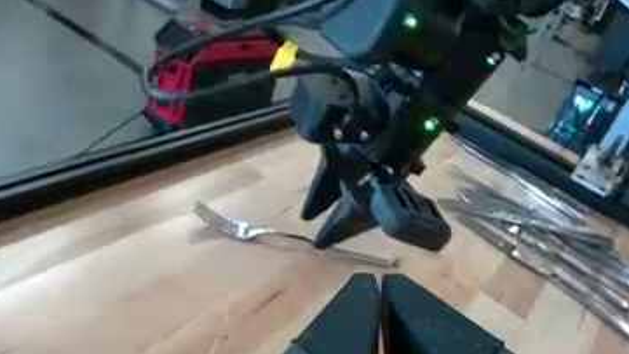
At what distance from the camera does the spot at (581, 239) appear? 63.3 centimeters.
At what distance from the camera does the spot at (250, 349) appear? 36.7 centimeters.
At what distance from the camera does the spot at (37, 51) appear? 242.4 centimeters.
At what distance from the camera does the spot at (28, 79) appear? 220.7 centimeters.
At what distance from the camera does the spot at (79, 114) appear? 210.1 centimeters.
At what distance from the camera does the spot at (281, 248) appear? 46.8 centimeters.
